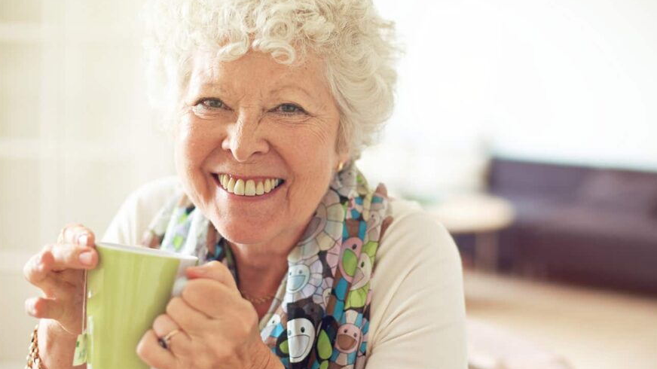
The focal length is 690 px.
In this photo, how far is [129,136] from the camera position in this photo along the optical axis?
2.11m

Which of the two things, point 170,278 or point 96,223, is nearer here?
point 170,278

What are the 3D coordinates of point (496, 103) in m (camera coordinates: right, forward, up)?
(1.89, 7.77, 0.91)

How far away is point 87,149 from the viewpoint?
2.14m

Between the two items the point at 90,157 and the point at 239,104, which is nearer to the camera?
the point at 239,104

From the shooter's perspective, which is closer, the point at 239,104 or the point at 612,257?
the point at 239,104

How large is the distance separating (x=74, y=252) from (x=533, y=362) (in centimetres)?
103

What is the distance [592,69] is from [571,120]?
0.56m

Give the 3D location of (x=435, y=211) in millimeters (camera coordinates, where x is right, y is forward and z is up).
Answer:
(890, 5779, -229)

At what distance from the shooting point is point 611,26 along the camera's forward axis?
7.03 meters

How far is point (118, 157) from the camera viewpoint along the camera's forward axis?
2.13 metres

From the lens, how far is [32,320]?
214 centimetres

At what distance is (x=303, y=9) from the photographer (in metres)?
1.06

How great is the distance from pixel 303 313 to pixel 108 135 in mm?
1246

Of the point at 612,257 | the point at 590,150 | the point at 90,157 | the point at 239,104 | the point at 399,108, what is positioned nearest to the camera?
the point at 239,104

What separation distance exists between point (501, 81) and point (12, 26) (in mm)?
6366

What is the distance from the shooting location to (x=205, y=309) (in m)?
0.77

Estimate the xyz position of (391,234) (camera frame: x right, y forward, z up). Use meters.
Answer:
(0.11, 1.22, -0.09)

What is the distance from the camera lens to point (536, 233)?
5.94 metres

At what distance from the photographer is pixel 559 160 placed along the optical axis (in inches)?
282

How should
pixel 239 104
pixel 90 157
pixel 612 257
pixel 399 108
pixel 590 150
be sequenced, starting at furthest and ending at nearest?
pixel 399 108
pixel 590 150
pixel 612 257
pixel 90 157
pixel 239 104

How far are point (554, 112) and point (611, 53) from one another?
0.81m

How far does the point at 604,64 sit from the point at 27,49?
6.25 meters
